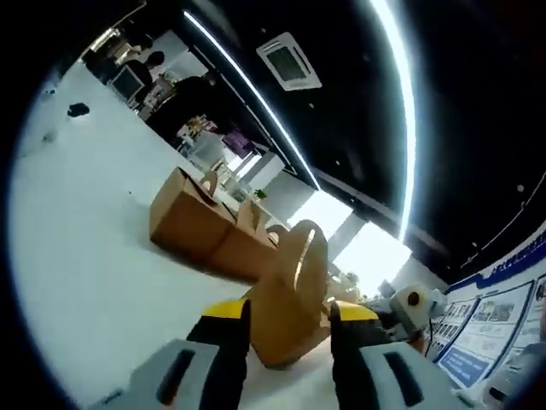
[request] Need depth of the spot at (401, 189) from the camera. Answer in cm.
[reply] 277.1 cm
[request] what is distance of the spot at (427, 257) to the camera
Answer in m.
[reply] 3.348 m
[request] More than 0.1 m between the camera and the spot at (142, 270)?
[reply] Yes
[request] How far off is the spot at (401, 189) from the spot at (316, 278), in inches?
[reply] 133.2 in
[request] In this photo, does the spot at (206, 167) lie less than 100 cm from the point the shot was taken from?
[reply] No
